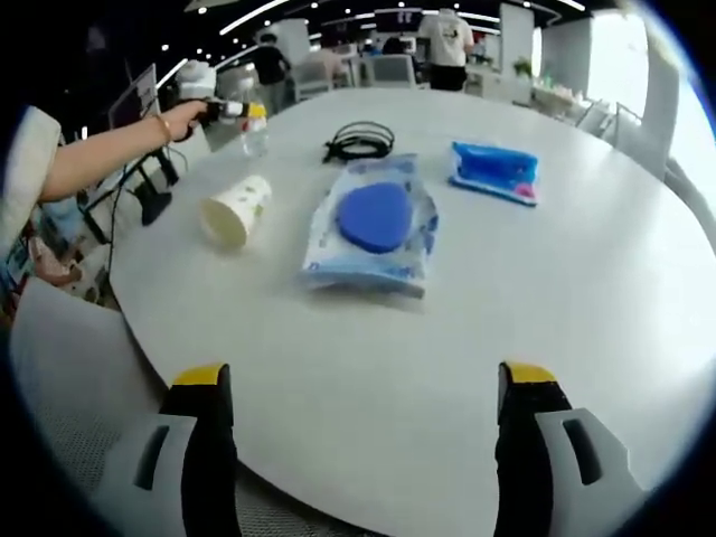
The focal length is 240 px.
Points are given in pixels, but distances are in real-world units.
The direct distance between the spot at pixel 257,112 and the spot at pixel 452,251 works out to forty-one centimetres.
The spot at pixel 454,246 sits twenty-two centimetres from the camera.
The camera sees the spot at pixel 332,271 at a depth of eighteen centimetres.
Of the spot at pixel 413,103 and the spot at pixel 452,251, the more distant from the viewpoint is the spot at pixel 413,103.
